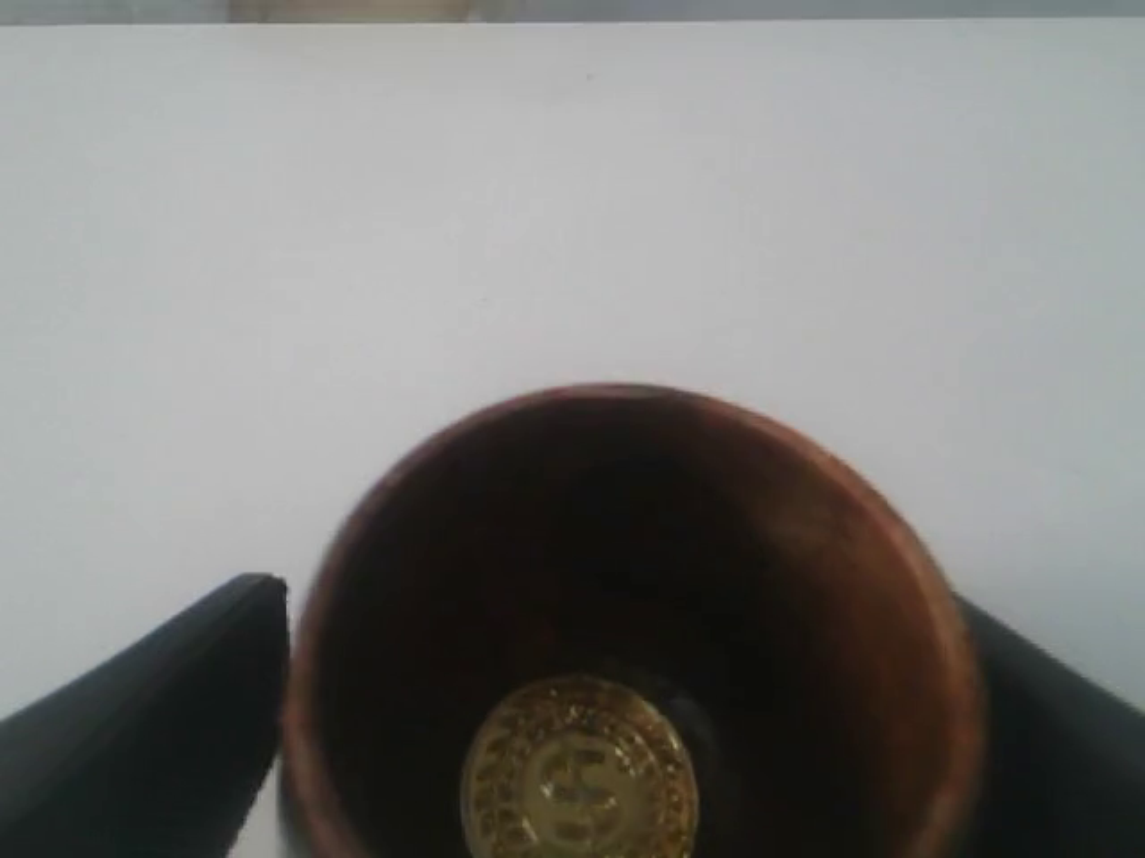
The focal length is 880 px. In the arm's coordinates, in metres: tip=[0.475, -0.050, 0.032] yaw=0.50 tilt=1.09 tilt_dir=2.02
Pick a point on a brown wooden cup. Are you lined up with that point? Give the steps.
Brown wooden cup: at (752, 538)
Spot straight below the gripper: (582, 624)
Error right in the image ≈ 0.019 m
Error up in the image ≈ 0.004 m
Image right, in the arm's axes = (cos(yaw), sin(yaw)) = (cos(0.50), sin(0.50)) = (0.878, 0.479)
Image up, in the arm's axes = (-sin(yaw), cos(yaw)) = (-0.479, 0.878)
Move = error right · image right + error up · image up = 0.019 · (0.878, 0.479) + 0.004 · (-0.479, 0.878) = (0.015, 0.013) m
New position = tip + move = (0.475, -0.050) + (0.015, 0.013) = (0.490, -0.037) m
Length of the move = √(0.015² + 0.013²) = 0.01985 m
Lined up (within 0.02 m)? 0.01985 < 0.02, so yes
